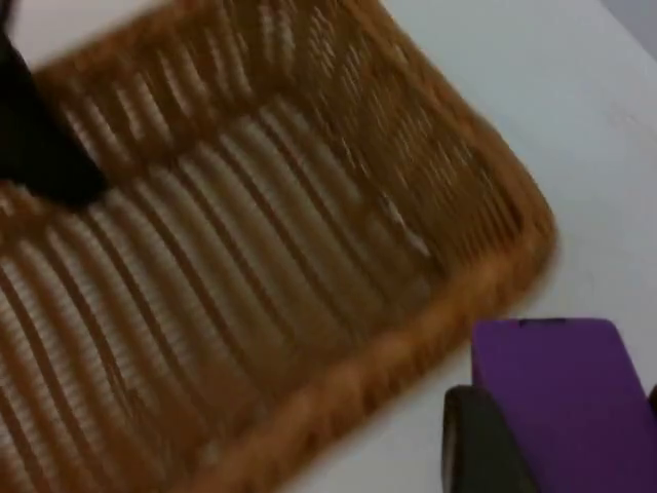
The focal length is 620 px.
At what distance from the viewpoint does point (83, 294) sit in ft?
1.45

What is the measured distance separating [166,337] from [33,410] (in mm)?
95

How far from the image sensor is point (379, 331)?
433mm

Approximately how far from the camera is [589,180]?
1.633ft

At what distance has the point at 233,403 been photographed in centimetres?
41.5

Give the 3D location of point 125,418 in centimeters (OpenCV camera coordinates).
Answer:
(-13.2, 10.1, 41.1)

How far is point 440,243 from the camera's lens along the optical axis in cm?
44.2

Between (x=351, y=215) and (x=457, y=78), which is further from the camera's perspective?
(x=457, y=78)

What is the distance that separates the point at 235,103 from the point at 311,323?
0.18 metres

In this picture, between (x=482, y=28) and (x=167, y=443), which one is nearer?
(x=167, y=443)

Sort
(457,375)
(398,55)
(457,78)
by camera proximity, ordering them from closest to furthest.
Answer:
1. (398,55)
2. (457,375)
3. (457,78)

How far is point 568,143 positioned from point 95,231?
37.5 cm

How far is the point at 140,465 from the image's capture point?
0.40 metres

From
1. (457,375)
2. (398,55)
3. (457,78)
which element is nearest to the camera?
(398,55)

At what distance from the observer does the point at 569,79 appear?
21.04 inches

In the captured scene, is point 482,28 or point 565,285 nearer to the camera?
point 565,285

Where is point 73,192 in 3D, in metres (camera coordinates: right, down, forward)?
(-0.120, -0.034, 0.299)

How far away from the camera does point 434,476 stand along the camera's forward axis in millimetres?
408

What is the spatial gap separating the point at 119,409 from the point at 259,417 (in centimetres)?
9.2

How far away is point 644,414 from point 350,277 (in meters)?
0.33

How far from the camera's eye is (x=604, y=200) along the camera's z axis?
19.35 inches

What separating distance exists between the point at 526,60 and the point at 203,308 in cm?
34.5

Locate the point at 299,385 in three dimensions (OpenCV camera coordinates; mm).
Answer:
(-19, 81, 418)
